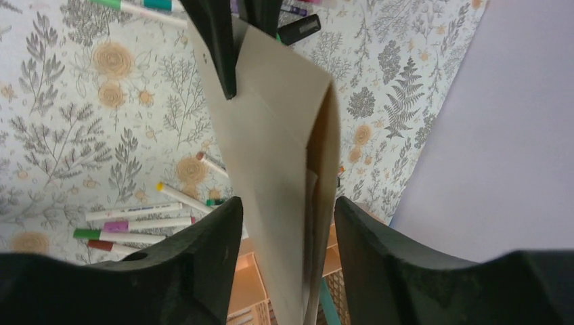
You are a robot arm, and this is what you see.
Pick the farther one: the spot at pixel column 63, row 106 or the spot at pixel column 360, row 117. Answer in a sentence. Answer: That's the spot at pixel column 360, row 117.
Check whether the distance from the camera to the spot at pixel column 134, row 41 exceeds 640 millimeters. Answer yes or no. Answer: no
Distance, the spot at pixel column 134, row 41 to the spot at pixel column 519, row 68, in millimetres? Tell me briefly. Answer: Somewhere around 619 millimeters.
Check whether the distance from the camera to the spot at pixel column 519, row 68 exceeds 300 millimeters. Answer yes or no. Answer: yes
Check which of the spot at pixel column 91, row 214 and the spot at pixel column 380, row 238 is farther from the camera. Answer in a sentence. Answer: It would be the spot at pixel column 91, row 214.
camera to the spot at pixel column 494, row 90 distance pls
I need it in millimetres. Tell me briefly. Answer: Depth: 543 millimeters.
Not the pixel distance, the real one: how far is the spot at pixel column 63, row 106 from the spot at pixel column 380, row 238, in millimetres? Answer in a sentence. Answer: My estimate is 400 millimeters.
